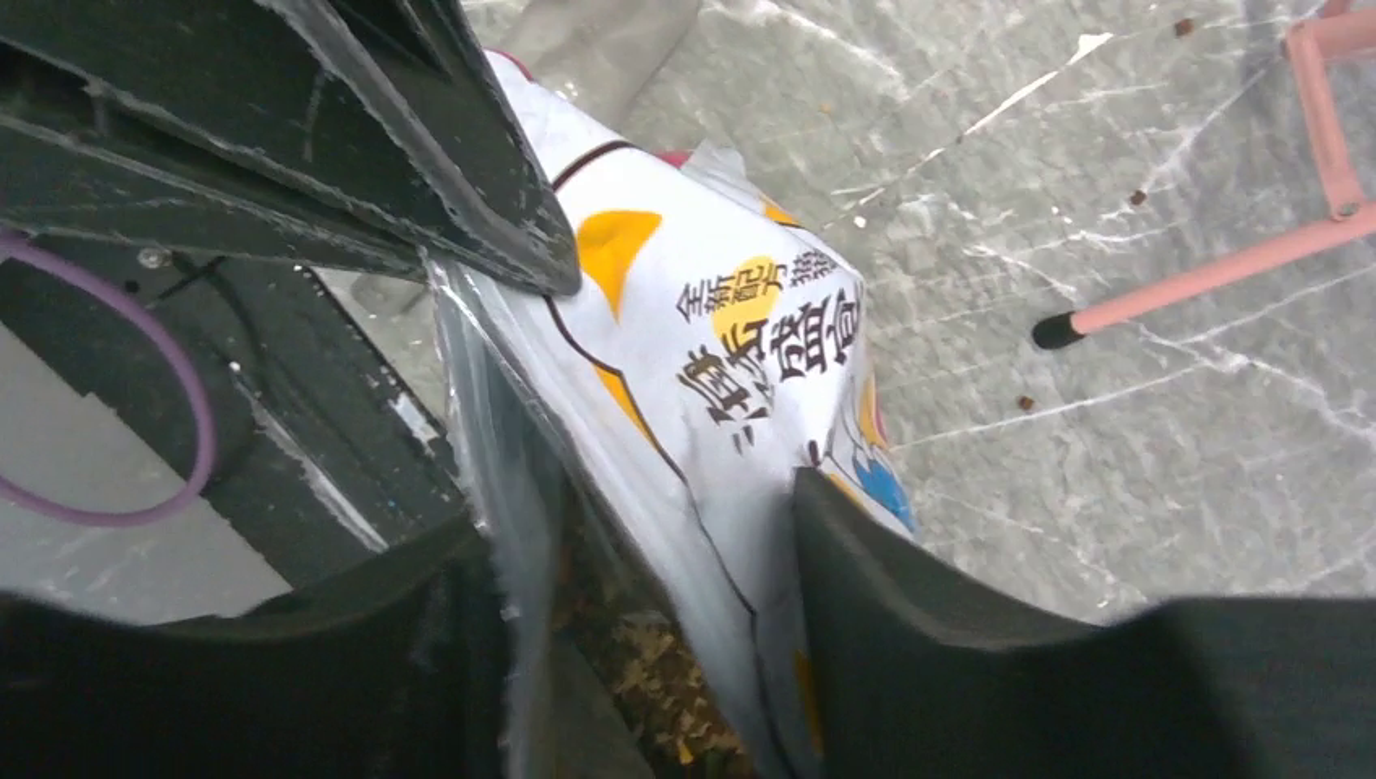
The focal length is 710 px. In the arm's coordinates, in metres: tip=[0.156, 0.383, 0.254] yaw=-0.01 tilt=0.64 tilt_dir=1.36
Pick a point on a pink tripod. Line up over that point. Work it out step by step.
Pink tripod: pixel (1334, 36)
Going straight down, the gripper lands at: (629, 314)
Gap right in the image ≈ 0.356 m
Gap up in the image ≈ 0.140 m
Image right, in the arm's axes = (cos(yaw), sin(yaw)) = (cos(-0.01), sin(-0.01)) = (1.000, -0.010)
Image up, in the arm's axes = (-sin(yaw), cos(yaw)) = (0.010, 1.000)
Move = gap right * image right + gap up * image up = 0.356 * (1.000, -0.010) + 0.140 * (0.010, 1.000) = (0.357, 0.136) m
New position = tip + move = (0.156, 0.383) + (0.357, 0.136) = (0.513, 0.519) m
Distance to move = sqrt(0.357^2 + 0.136^2) = 0.382 m
Lined up already (within 0.02 m)? 0.382 >= 0.02, so no
